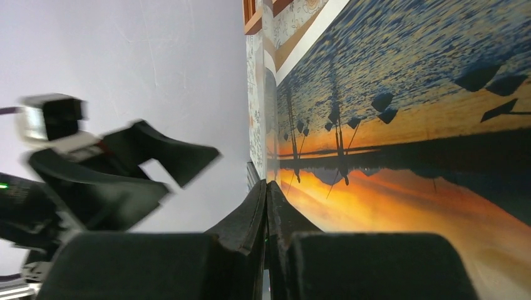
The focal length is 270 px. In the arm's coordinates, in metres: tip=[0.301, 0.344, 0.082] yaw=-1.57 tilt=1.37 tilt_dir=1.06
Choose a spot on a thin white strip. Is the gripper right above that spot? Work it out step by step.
Thin white strip: pixel (325, 18)
Spot straight below the gripper: (382, 172)
Error right in the image ~ -0.095 m
Error up in the image ~ 0.094 m
Image right, in the arm's axes = (cos(yaw), sin(yaw)) = (cos(-1.57), sin(-1.57)) = (0.001, -1.000)
Image up, in the arm's axes = (-sin(yaw), cos(yaw)) = (1.000, 0.001)
Move = error right * image right + error up * image up = -0.095 * (0.001, -1.000) + 0.094 * (1.000, 0.001) = (0.094, 0.095) m
Target = tip + move = (0.301, 0.344) + (0.094, 0.095) = (0.395, 0.439) m
Distance to move = sqrt(0.094**2 + 0.095**2) = 0.134 m
Lined up (within 0.02 m)? 0.134 >= 0.02, so no
